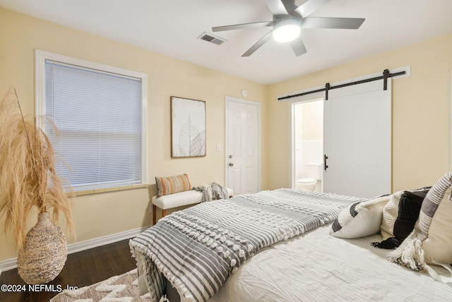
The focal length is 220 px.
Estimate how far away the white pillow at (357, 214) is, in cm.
130.8
